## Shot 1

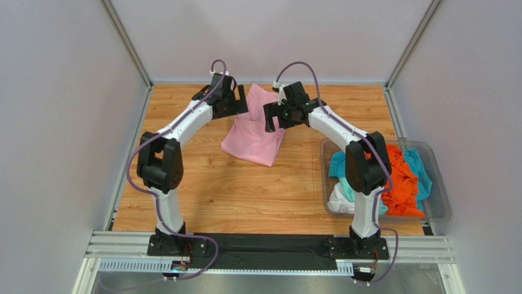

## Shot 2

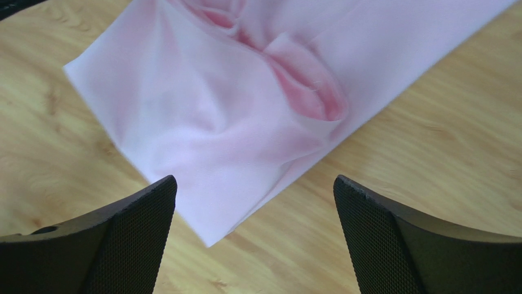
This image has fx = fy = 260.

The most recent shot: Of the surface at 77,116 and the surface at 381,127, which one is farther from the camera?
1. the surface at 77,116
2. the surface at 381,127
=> 1
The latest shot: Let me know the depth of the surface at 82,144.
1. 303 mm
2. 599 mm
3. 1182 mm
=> 1
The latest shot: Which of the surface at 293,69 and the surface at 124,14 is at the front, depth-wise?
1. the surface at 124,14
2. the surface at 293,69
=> 2
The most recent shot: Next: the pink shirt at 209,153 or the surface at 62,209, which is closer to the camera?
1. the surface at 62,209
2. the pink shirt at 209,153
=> 2
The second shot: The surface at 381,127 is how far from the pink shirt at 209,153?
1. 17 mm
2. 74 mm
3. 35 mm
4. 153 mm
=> 4
